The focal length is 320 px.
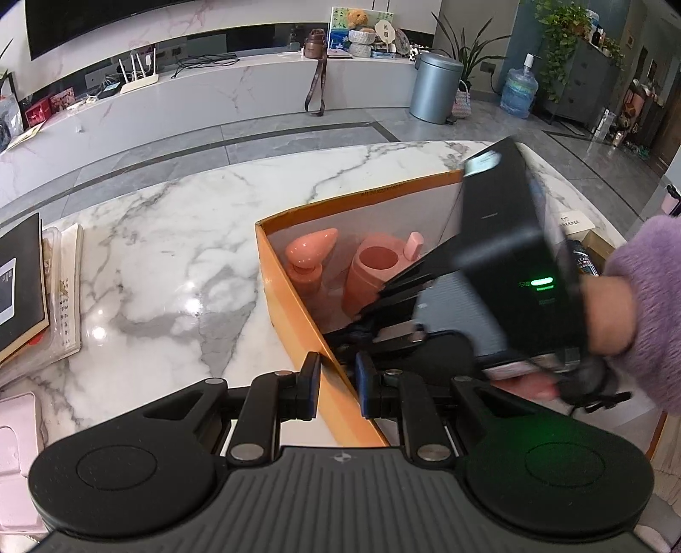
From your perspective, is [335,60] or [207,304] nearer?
[207,304]

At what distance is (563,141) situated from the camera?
2051mm

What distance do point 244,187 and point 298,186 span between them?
0.07 metres

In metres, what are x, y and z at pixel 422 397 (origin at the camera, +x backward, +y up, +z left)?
(-0.083, -0.032, -0.023)

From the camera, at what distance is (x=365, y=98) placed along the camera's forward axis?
1.59m

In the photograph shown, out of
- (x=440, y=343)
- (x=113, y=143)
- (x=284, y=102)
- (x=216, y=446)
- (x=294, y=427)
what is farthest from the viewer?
(x=284, y=102)

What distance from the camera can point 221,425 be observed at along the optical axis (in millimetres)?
81

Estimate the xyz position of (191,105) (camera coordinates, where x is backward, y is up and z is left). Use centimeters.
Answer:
(-121.0, 82.7, 69.7)

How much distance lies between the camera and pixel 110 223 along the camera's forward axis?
0.34 meters

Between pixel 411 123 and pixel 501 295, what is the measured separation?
1.77 metres

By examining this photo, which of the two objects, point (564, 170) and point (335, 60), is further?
point (564, 170)

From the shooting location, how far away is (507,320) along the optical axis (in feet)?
0.34

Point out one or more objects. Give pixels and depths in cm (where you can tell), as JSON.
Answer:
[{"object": "grey bin", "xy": [434, 87], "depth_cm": 147.8}, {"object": "pink pump bottle", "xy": [308, 263], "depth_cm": 19.7}, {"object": "flip lid", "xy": [376, 272], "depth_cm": 21.2}, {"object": "orange-rimmed box", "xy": [293, 306]}, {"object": "white marble table", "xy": [162, 263], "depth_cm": 31.1}, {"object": "water jug", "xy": [516, 91]}]

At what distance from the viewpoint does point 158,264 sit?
0.31 m

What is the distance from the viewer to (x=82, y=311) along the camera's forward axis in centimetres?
26.0

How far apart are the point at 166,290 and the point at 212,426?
260 millimetres

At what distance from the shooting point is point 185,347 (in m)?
0.26

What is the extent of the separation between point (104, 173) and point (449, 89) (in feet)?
5.96
